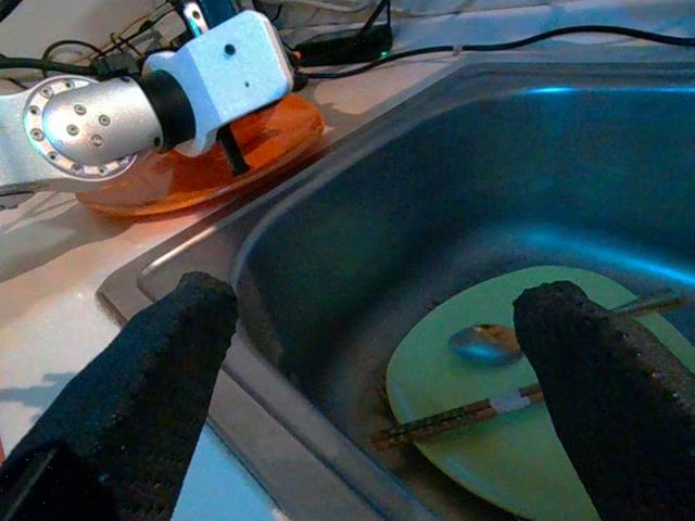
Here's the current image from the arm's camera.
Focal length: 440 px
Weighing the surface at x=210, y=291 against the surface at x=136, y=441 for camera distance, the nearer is the surface at x=136, y=441.
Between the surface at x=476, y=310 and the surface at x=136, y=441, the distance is 36.3 cm.
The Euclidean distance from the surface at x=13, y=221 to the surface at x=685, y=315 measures 60.3 cm.
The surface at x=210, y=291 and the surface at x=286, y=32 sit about 73.7 cm from each other.
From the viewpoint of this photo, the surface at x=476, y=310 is 39.3 cm away.
